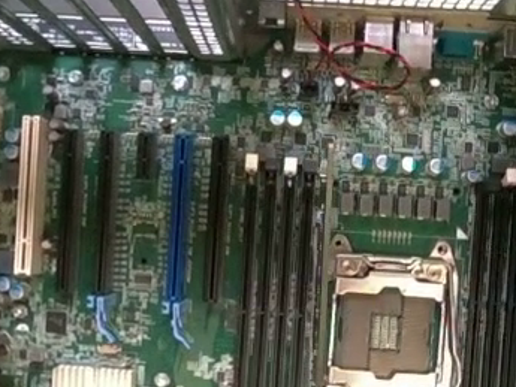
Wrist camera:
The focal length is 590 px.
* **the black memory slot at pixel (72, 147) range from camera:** 31.9 cm
